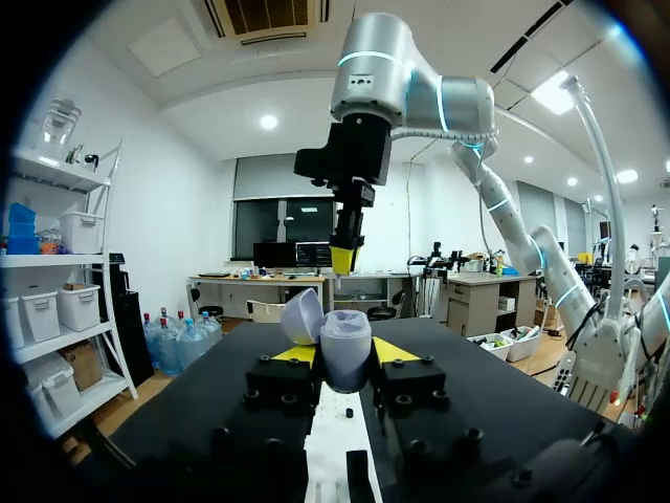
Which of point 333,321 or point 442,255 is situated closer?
point 333,321

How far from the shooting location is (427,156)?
2.935 metres

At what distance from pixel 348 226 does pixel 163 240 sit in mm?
2461

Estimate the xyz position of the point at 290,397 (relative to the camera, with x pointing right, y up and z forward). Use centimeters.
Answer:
(-2.1, -5.3, 6.9)

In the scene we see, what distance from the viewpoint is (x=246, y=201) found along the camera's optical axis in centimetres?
305.3

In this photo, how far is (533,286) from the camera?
1.635 meters

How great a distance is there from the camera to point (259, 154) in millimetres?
2869

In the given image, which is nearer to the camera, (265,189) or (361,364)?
(361,364)

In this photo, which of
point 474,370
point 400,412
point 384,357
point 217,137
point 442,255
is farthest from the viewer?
point 442,255

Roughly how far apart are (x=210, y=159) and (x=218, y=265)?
1.593 m

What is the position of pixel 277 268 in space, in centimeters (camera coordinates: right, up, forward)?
(-86.6, -16.7, 275.6)

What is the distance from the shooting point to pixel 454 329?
1808mm

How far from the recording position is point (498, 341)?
1.396m

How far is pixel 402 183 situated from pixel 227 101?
103.34 inches

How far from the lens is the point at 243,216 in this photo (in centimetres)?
305.3

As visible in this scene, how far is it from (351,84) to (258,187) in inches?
126.25

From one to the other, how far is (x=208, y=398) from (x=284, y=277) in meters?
2.214

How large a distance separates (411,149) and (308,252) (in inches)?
80.07

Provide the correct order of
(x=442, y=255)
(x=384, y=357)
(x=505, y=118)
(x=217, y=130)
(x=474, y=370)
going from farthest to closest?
(x=442, y=255)
(x=217, y=130)
(x=505, y=118)
(x=474, y=370)
(x=384, y=357)

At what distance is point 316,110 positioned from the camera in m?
1.916

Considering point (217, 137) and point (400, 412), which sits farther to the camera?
point (217, 137)

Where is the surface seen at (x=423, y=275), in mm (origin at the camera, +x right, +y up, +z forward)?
(918, -225, 2469)

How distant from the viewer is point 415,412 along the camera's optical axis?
0.060 m
